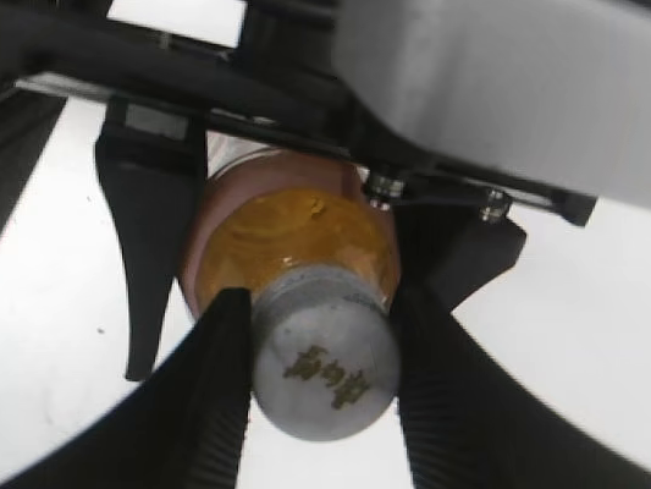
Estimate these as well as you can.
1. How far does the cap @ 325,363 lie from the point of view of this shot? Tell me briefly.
Around 4.2 inches.
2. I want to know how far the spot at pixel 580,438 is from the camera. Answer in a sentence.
It's about 2.8 inches away.
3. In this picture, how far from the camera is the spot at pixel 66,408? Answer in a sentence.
The depth is 13.4 inches.
